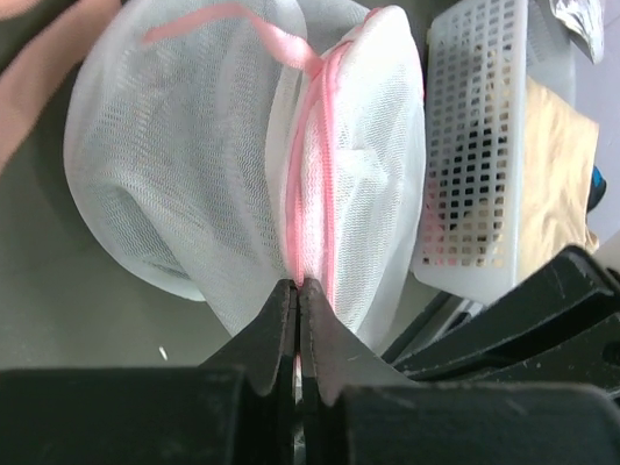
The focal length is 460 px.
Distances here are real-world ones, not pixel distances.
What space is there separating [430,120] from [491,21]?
101 mm

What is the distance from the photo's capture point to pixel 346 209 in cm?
16.3

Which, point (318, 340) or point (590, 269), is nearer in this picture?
point (318, 340)

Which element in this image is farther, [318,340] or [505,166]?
[505,166]

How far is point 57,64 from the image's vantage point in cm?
18.1

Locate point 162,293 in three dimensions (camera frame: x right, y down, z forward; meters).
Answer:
(-0.075, 0.031, 0.230)

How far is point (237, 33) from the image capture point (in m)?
0.163

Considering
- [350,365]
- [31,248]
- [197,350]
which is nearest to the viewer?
[350,365]

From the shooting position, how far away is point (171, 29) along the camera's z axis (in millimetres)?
165

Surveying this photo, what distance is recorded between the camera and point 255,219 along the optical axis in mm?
154

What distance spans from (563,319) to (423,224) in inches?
11.20

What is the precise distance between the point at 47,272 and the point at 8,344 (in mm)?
31

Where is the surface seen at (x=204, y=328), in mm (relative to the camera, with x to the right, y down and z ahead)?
(-59, 53, 251)

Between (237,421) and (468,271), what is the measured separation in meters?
0.390

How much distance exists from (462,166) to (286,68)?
0.301 meters

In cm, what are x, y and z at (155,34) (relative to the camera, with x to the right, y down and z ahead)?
(-5.7, -7.3, 16.5)

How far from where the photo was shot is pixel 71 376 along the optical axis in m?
0.034

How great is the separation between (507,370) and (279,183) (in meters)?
0.102

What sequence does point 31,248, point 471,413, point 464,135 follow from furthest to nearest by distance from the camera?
1. point 464,135
2. point 31,248
3. point 471,413

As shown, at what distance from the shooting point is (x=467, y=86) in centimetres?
42.6

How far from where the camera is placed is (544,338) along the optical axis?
0.541 ft

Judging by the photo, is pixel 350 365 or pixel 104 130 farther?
pixel 104 130

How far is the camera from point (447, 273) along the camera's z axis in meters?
0.416
